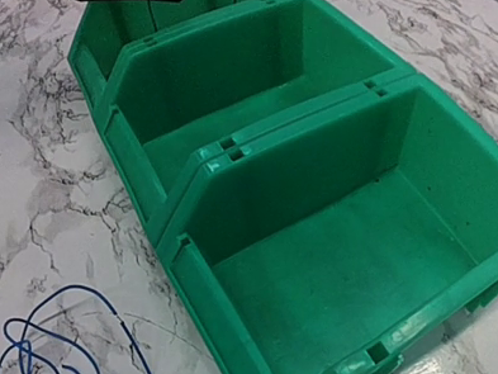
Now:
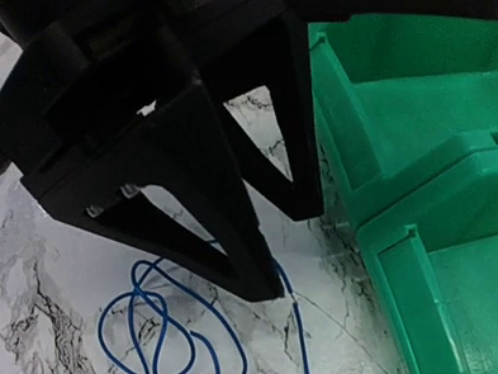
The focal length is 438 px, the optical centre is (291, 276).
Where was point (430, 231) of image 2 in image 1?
[209, 236]
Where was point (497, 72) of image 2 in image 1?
[293, 81]
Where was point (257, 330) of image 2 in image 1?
[110, 352]
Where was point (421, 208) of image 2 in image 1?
[183, 220]
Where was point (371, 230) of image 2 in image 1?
[162, 249]
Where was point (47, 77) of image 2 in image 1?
moved
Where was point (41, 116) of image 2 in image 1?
moved
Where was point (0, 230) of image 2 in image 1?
out of view
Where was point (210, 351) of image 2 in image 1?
out of view
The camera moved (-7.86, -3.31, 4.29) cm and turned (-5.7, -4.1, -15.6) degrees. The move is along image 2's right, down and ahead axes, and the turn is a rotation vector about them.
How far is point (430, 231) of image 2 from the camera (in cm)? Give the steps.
Match in image 1: (209, 236)
Lens distortion: too large to triangulate
Estimated depth ≈ 18.9 cm
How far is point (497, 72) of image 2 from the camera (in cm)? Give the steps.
Match in image 1: (293, 81)
Lens distortion: too large to triangulate
Estimated depth ≈ 27.2 cm
